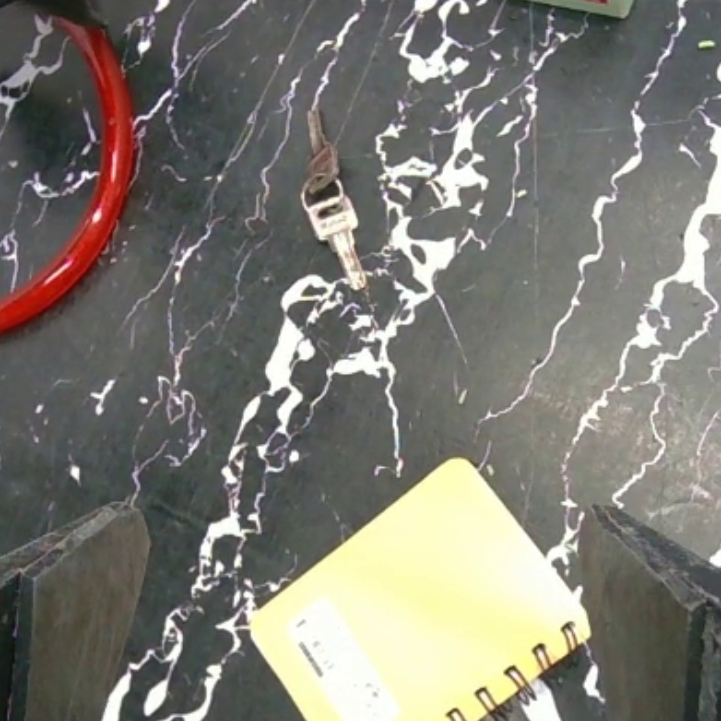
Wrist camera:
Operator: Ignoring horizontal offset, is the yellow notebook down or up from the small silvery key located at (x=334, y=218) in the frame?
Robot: Down.
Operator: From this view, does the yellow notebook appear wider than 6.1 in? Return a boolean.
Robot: False
